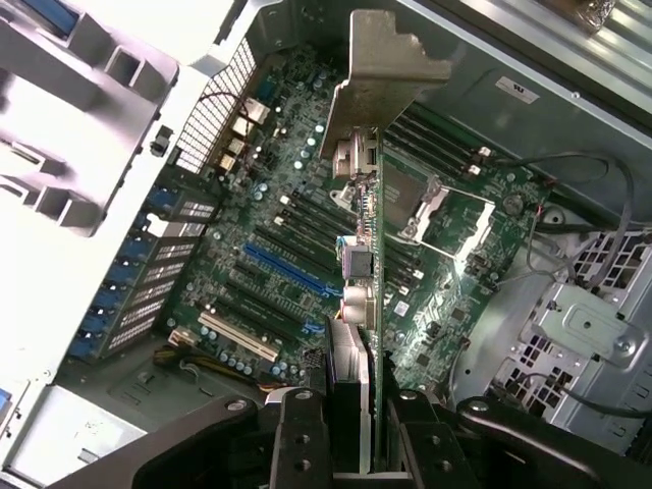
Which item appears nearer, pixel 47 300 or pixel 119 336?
pixel 119 336

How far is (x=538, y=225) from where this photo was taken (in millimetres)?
412

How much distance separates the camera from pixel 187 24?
412 millimetres

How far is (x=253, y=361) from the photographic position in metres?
0.405

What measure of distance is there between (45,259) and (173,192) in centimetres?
23.4

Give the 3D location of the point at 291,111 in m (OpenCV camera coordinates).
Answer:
(-0.033, -0.137, 0.396)

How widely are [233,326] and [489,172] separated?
298 millimetres

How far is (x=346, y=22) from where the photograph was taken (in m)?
0.325

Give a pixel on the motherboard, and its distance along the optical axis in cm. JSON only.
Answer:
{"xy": [276, 234], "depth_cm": 40.1}

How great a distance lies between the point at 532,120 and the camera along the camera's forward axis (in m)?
0.318

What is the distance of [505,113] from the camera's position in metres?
0.330

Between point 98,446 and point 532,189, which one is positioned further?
point 532,189

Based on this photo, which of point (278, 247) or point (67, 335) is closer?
point (67, 335)

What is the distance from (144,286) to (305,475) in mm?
281

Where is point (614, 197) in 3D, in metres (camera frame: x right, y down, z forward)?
(0.266, -0.048, 0.363)

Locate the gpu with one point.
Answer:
(372, 256)

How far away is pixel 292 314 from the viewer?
0.402 metres

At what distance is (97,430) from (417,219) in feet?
1.031

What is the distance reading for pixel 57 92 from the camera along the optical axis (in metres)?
0.361
